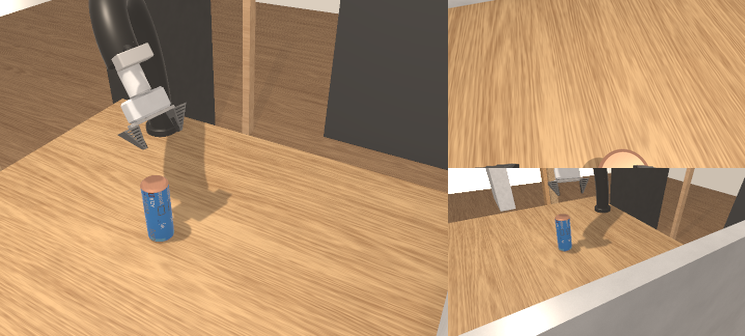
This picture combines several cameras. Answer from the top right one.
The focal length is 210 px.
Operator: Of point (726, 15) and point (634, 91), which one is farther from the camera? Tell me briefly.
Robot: Probably point (726, 15).
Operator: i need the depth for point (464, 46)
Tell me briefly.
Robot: It's about 48.2 centimeters away.
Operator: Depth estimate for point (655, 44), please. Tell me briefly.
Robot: That's 46.2 centimeters.
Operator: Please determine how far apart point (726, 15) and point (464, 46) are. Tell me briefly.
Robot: 62.4 centimeters or so.
